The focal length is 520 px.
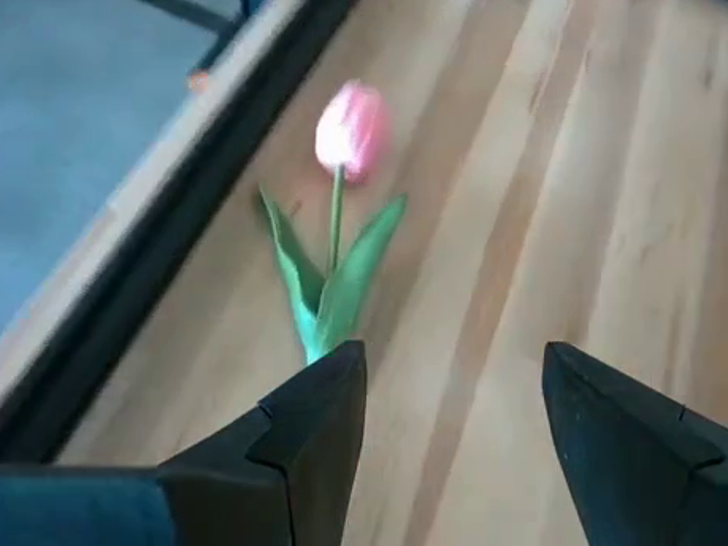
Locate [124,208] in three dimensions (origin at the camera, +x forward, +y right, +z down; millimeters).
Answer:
(231, -102, -28)

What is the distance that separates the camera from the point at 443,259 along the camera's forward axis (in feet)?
0.818

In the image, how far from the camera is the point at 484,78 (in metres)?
0.302

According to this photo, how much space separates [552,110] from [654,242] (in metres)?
0.098

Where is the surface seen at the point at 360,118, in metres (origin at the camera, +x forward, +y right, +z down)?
(0.243, -0.001, -0.073)

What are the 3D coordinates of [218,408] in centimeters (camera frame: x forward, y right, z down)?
(21.1, -5.8, 5.4)

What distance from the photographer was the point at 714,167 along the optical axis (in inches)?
11.62

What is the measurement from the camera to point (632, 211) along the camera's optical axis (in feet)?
0.900

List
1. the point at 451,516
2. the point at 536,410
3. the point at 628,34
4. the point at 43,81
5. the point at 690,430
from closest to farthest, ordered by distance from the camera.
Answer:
1. the point at 690,430
2. the point at 451,516
3. the point at 536,410
4. the point at 628,34
5. the point at 43,81

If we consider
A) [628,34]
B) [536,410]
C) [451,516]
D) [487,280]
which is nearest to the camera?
[451,516]

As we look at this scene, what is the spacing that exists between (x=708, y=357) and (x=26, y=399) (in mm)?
299

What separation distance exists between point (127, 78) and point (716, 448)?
1522mm

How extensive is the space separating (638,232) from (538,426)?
12.6 centimetres

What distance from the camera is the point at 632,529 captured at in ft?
0.221

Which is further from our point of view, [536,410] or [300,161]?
[300,161]

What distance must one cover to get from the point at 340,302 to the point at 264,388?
4.7 cm

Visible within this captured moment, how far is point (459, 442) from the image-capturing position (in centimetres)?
21.5

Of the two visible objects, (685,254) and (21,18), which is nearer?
(685,254)

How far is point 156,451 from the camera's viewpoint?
202 mm

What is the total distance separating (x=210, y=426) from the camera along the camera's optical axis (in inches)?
8.18

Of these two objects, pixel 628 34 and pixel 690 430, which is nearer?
pixel 690 430

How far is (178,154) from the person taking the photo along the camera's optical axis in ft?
0.786

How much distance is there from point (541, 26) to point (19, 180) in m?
1.234
